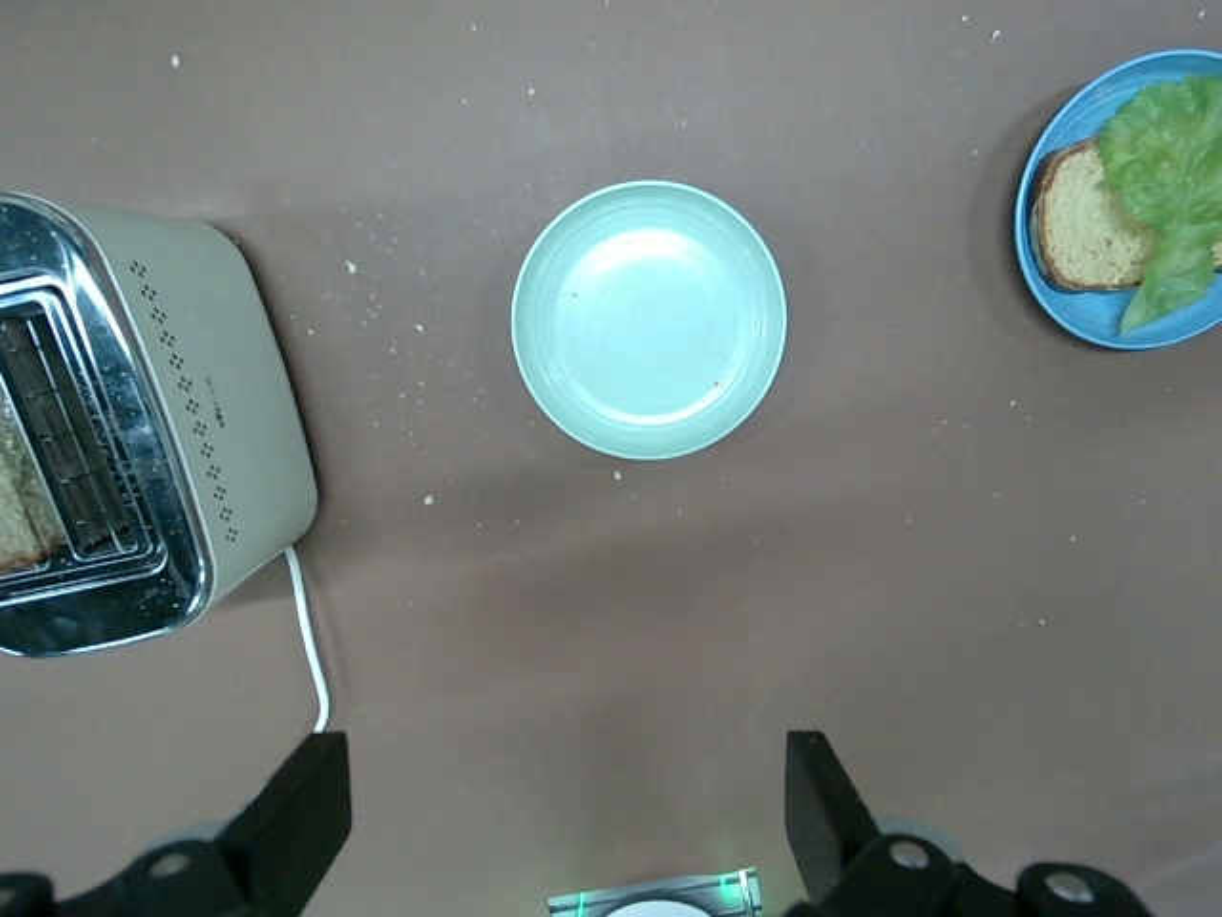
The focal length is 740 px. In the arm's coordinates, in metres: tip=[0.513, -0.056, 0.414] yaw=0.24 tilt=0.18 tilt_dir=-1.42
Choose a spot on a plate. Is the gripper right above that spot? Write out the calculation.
Plate: pixel (652, 295)
Going straight down, the gripper lands at: (611, 403)
Offset right in the picture ~ 0.032 m
Offset up in the picture ~ 0.080 m
Picture right, in the arm's axes = (cos(yaw), sin(yaw)) = (cos(0.24), sin(0.24)) = (0.971, 0.238)
Picture up, in the arm's axes = (-sin(yaw), cos(yaw)) = (-0.238, 0.971)
Move = offset right * picture right + offset up * picture up = 0.032 * (0.971, 0.238) + 0.080 * (-0.238, 0.971) = (0.012, 0.085) m
New position = tip + move = (0.513, -0.056) + (0.012, 0.085) = (0.525, 0.029) m
Length of the move = sqrt(0.012**2 + 0.085**2) = 0.086 m
Lined up (within 0.02 m)? 0.086 >= 0.02, so no
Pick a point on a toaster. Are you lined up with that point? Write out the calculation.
Toaster: pixel (159, 440)
Going straight down, the gripper lands at: (611, 403)
Offset right in the picture ~ -0.240 m
Offset up in the picture ~ 0.017 m, after correcting for the viewing angle (in raw pixels, the point is below the landing spot)
Picture right, in the arm's axes = (cos(yaw), sin(yaw)) = (cos(0.24), sin(0.24)) = (0.971, 0.238)
Picture up, in the arm's axes = (-sin(yaw), cos(yaw)) = (-0.238, 0.971)
Move = offset right * picture right + offset up * picture up = -0.240 * (0.971, 0.238) + 0.017 * (-0.238, 0.971) = (-0.237, -0.041) m
New position = tip + move = (0.513, -0.056) + (-0.237, -0.041) = (0.276, -0.097) m
Length of the move = sqrt((-0.237)**2 + (-0.041)**2) = 0.241 m
Lined up (within 0.02 m)? 0.241 >= 0.02, so no
